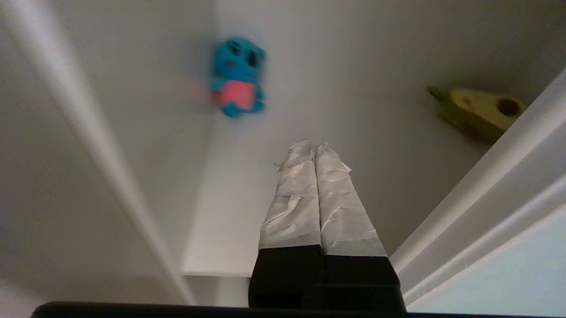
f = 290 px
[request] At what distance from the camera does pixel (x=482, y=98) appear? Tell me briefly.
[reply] Pixel (x=482, y=98) sits 740 millimetres from the camera.
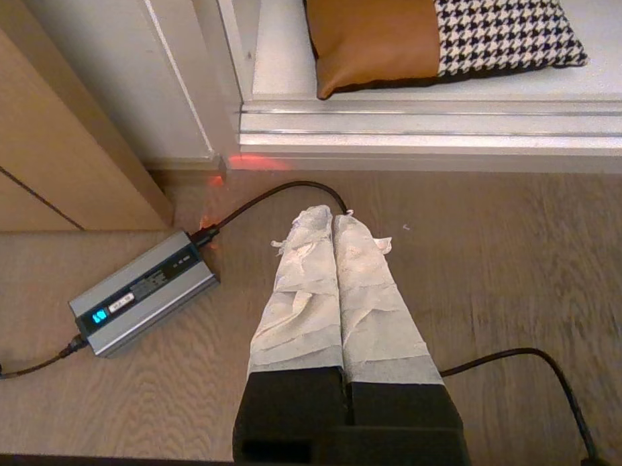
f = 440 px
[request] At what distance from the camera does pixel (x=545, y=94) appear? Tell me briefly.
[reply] Pixel (x=545, y=94) sits 754 millimetres from the camera.
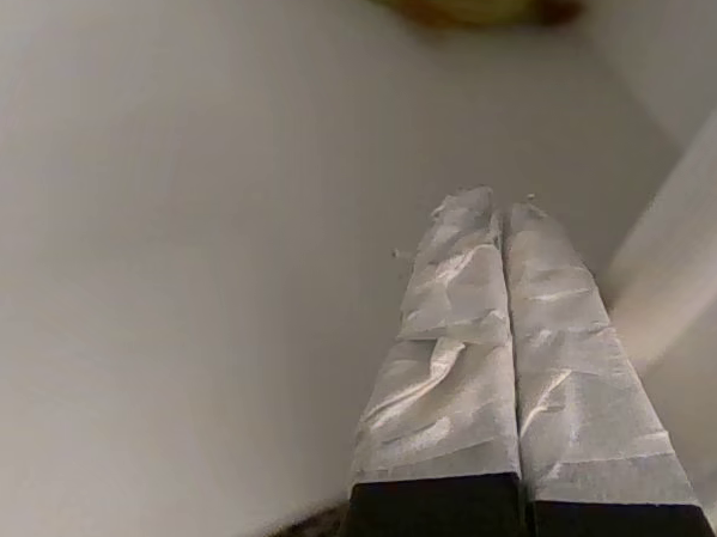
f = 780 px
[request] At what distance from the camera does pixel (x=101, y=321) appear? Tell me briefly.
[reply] Pixel (x=101, y=321) sits 481 millimetres from the camera.
